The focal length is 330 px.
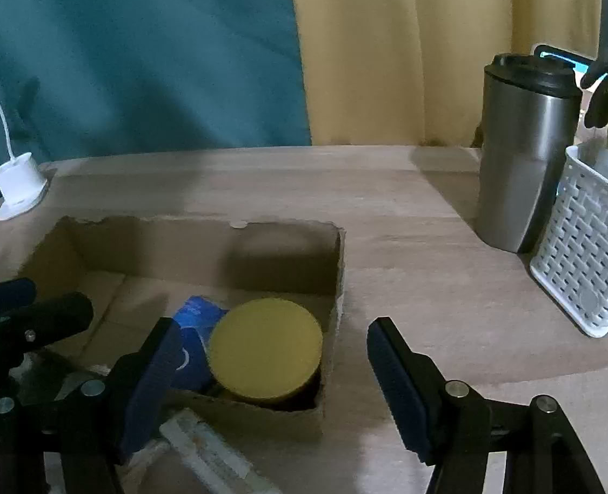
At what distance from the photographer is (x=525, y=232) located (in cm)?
25.0

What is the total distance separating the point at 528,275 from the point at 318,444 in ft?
0.73

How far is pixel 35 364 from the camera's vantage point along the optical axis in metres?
0.19

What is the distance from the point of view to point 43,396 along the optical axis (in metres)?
0.17

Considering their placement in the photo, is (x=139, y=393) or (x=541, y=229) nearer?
(x=139, y=393)

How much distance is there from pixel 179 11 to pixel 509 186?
427 millimetres

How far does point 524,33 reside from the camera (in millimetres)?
310

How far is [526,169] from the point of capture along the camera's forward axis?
215 millimetres

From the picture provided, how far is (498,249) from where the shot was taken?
0.904 ft

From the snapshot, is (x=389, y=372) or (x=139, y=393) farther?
(x=389, y=372)

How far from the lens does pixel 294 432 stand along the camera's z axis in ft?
0.52

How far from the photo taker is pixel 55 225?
9.71 inches

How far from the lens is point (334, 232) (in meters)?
0.21

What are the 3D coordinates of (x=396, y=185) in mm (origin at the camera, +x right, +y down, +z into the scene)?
(108, -70, 373)

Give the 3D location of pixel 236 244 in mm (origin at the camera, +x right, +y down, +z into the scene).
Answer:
(-47, -2, 233)

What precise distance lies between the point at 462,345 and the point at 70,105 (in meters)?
0.65

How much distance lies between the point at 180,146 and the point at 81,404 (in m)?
0.51

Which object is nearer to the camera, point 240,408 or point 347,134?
point 240,408

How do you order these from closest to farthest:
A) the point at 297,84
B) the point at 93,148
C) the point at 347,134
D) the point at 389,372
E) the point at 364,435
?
the point at 389,372 → the point at 364,435 → the point at 297,84 → the point at 347,134 → the point at 93,148

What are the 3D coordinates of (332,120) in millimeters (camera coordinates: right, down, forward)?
(41, -175, 438)

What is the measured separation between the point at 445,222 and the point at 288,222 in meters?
0.18

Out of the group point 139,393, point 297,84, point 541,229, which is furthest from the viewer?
point 297,84

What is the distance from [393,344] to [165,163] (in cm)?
47.8
